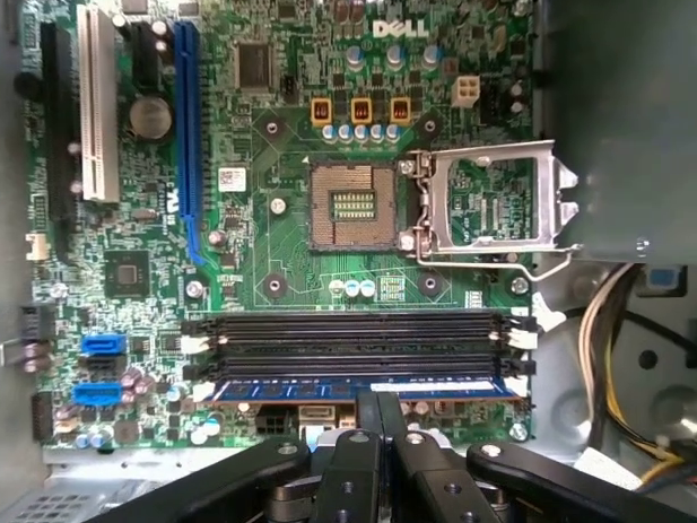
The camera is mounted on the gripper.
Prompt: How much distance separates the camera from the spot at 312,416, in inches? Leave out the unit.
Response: 8.2

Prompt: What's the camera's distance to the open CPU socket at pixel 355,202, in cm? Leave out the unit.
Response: 21.4

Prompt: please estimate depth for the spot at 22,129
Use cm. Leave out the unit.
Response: 21.3

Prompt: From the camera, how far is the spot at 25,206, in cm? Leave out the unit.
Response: 21.4

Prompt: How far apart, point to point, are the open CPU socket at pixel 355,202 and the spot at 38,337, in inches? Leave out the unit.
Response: 6.4

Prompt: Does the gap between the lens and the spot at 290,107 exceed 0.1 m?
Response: yes

